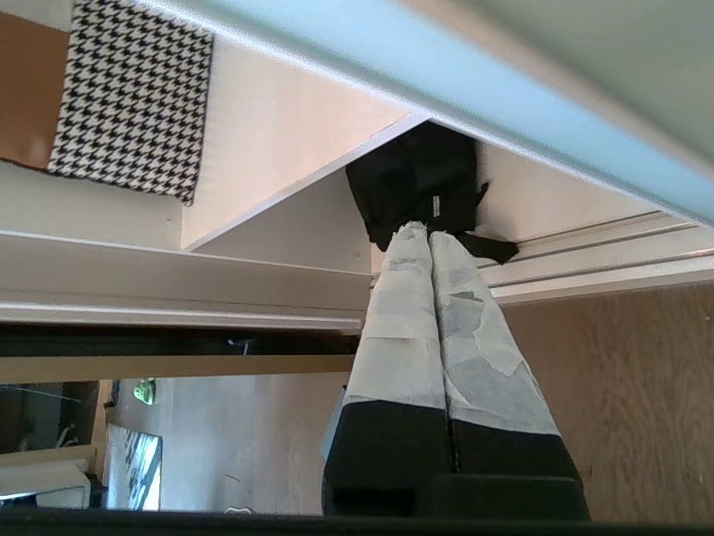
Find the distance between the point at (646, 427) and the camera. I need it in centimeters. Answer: 72.2 centimeters
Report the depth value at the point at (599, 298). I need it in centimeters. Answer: 80.8 centimeters
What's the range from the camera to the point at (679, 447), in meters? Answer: 0.684 meters
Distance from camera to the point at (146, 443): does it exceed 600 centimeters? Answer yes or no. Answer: no
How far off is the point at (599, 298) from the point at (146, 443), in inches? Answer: 118.7 inches
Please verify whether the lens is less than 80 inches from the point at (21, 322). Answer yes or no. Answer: yes
